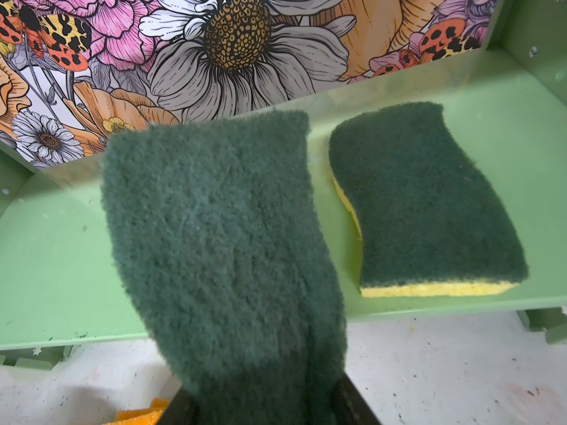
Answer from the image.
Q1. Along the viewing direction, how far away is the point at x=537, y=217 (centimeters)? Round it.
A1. 14 cm

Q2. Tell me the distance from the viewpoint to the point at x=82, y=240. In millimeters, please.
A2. 208 mm

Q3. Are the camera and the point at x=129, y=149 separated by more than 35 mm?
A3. Yes

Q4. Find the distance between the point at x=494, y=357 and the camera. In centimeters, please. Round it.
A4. 21 cm

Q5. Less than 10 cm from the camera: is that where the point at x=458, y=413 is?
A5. No

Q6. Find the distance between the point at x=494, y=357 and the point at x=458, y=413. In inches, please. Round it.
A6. 2 in

